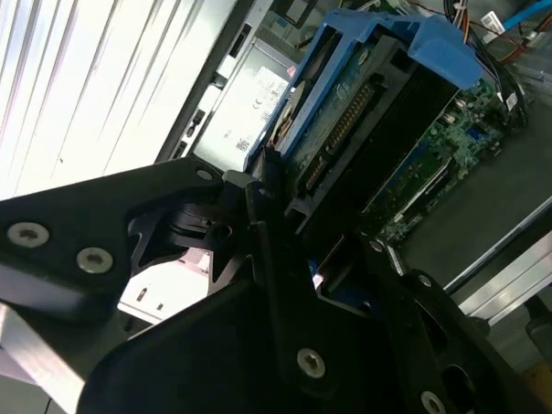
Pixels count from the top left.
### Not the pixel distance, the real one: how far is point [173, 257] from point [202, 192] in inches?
0.8 inches

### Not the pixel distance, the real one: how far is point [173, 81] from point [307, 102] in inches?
14.2 inches

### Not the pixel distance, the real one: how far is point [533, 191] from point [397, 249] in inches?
8.5 inches

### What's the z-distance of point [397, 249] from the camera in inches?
21.7 inches

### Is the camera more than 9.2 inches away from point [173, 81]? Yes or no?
Yes

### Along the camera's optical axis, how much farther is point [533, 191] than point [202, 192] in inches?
10.4 inches

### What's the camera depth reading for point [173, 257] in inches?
4.1 inches

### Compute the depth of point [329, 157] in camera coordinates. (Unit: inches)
4.7 inches

